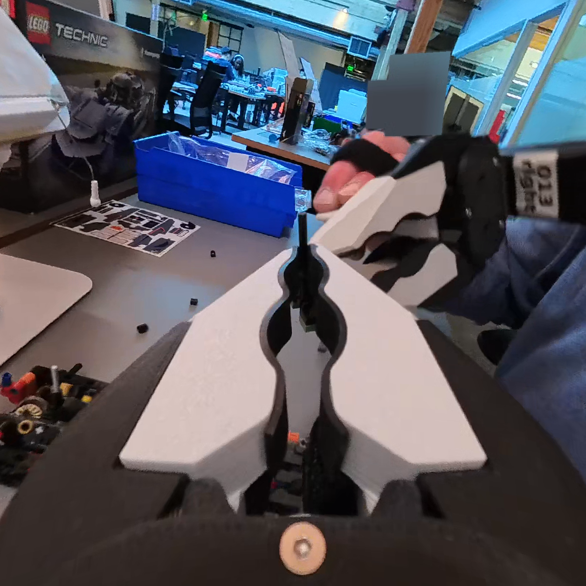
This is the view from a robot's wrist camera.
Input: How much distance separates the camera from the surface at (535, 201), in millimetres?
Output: 222
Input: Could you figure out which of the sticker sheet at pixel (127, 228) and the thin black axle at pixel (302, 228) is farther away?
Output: sticker sheet
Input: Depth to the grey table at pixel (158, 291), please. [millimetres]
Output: 450
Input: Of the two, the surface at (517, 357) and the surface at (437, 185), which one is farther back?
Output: surface at (517, 357)
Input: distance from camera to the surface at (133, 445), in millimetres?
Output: 67
